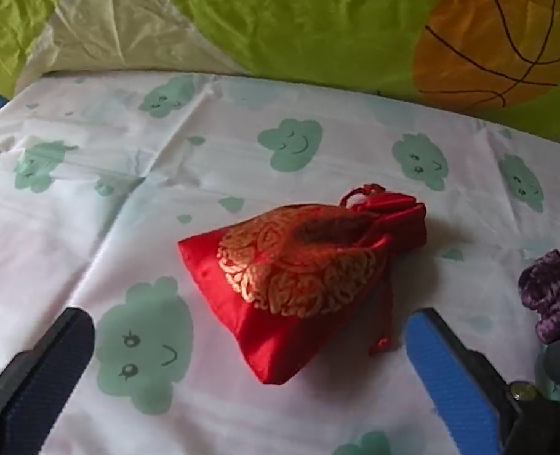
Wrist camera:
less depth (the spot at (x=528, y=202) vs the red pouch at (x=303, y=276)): red pouch at (x=303, y=276)
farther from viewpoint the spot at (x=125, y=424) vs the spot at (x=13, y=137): spot at (x=13, y=137)
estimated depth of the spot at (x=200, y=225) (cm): 20.3
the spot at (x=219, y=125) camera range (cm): 27.6
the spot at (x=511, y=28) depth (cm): 21.7
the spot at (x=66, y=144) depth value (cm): 24.8
